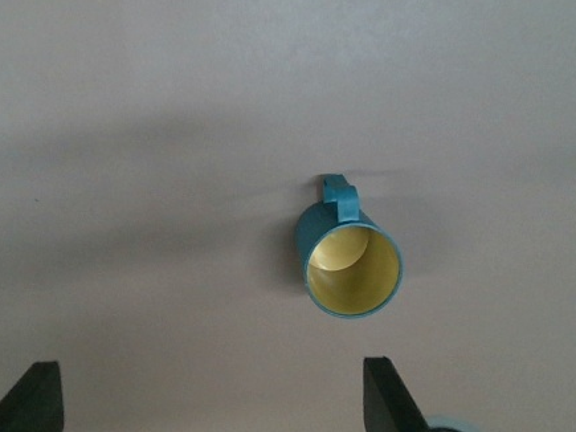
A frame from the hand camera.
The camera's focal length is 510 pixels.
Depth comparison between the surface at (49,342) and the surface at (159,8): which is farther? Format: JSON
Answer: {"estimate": "surface at (49,342)"}
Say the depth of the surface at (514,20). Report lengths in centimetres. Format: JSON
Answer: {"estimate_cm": 47.6}
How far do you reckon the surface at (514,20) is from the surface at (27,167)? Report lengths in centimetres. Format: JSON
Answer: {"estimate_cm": 47.9}
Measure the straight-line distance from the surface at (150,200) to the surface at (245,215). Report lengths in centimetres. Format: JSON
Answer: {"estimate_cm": 9.4}
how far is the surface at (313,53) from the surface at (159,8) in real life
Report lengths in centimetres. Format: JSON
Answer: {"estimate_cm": 14.6}
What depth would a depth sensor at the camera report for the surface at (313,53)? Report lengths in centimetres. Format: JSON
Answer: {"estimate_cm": 46.8}
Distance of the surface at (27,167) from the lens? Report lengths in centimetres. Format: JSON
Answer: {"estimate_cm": 47.3}
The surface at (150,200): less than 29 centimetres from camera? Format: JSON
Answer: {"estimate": false}
